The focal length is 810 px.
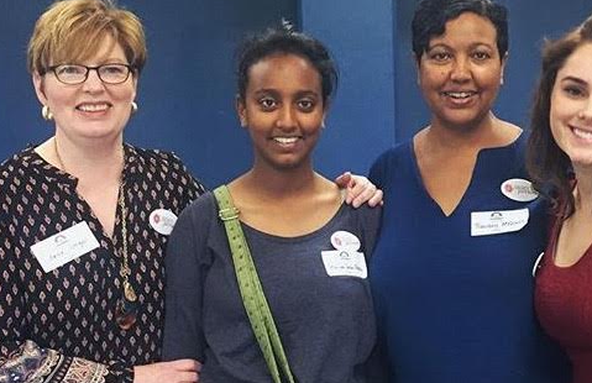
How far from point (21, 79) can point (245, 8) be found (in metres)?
1.13

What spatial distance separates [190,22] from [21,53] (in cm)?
81

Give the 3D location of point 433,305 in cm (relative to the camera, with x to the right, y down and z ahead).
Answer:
(27, 22, 154)

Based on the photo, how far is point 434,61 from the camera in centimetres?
163

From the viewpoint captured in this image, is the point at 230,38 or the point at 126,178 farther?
the point at 230,38

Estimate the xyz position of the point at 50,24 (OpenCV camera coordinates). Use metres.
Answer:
(-0.45, -0.31, 1.53)

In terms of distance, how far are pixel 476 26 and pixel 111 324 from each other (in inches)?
35.8

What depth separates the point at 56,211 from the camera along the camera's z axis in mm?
1507

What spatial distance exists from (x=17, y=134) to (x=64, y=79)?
8.68ft

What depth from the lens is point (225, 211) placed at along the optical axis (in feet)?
4.90

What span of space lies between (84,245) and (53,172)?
154mm

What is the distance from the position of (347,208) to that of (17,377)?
680 mm

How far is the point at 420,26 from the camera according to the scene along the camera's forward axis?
5.47ft

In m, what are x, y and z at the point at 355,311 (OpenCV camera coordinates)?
(0.11, 0.22, 1.47)

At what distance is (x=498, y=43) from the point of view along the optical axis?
5.34ft

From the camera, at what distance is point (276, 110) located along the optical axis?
1.52 metres

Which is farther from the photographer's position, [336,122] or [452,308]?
[336,122]

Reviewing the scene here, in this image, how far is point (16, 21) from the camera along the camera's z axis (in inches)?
155

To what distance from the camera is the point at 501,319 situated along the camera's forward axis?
151cm

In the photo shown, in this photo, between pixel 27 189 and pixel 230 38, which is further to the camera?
pixel 230 38

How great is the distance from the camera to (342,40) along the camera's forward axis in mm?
3476
